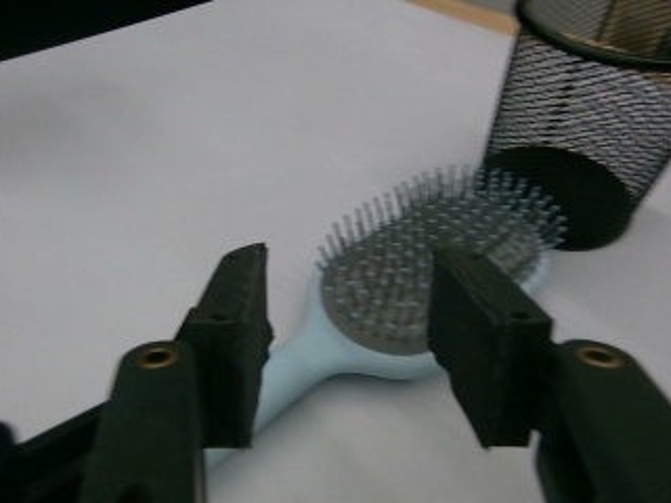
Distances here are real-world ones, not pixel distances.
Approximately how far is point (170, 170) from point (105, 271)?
83 millimetres

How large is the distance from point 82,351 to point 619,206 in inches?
9.93

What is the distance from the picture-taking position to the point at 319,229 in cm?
24.2

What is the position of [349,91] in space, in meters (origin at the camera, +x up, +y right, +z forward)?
(0.121, 0.010, 0.346)

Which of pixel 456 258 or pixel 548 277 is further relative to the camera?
pixel 548 277

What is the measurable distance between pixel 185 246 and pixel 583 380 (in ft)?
0.665

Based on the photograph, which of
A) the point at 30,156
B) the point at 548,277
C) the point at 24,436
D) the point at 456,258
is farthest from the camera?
the point at 30,156

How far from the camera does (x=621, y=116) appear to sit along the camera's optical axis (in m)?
0.182

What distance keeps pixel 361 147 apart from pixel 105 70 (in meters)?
0.235

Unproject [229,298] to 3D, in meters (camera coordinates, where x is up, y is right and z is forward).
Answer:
(-0.009, -0.019, 0.081)

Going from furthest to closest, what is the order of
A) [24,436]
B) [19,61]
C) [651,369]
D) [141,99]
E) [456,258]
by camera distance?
[19,61] → [141,99] → [651,369] → [24,436] → [456,258]

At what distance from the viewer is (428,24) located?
1.428 ft

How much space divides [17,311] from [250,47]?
0.964ft

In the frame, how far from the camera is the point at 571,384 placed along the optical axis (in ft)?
0.210

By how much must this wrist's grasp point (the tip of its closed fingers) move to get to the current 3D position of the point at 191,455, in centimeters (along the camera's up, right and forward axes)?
(-1.5, -1.9, -6.2)

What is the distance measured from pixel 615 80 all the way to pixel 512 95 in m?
0.044

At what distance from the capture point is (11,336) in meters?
0.192

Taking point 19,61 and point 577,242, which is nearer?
point 577,242

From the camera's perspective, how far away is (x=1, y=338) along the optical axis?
191 millimetres

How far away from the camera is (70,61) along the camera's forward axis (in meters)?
0.378

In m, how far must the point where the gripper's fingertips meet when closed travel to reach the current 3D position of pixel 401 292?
0.082

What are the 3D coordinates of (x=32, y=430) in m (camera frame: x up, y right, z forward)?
(-0.068, -0.115, 0.165)

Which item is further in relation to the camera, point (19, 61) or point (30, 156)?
point (19, 61)

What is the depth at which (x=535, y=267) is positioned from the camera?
202 mm

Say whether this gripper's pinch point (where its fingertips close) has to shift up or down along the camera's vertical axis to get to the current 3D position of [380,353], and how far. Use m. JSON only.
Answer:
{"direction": "down", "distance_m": 0.030}

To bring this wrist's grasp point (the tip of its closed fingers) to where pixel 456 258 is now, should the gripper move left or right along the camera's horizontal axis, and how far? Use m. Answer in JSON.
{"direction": "right", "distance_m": 0.023}

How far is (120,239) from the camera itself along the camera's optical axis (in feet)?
0.767
